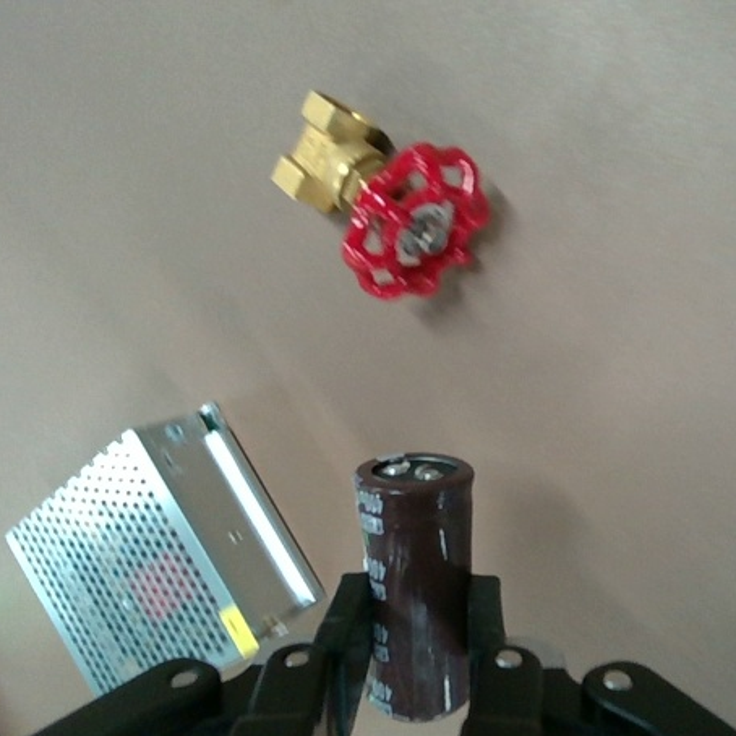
Measured point to point, the valve at (396, 211) and the upright capacitor at (414, 584) are 0.101 metres apart.
In camera coordinates, the valve has a depth of 0.177 metres.
Side to side, the width of the upright capacitor is about 0.025 metres.
The object referred to as the upright capacitor is roughly 0.066 metres long.
